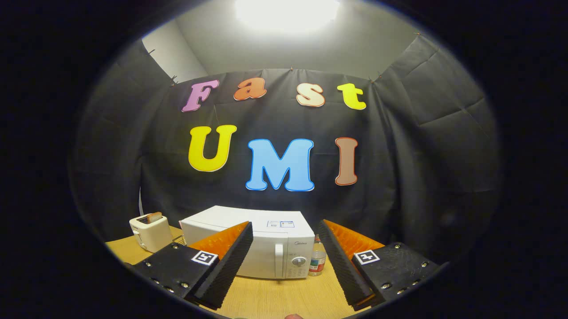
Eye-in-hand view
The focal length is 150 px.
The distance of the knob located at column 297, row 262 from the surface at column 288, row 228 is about 4.9 in.
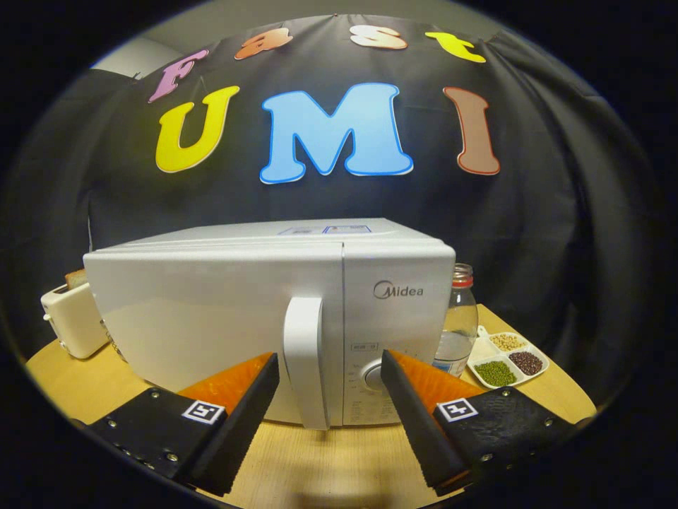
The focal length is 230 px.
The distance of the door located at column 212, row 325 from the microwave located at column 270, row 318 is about 2.0 in.
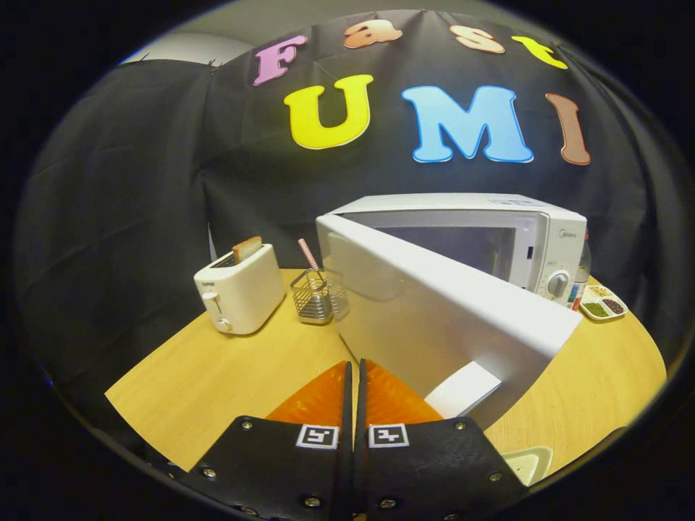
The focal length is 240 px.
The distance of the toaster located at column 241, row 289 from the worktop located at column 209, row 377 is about 8.2 in.
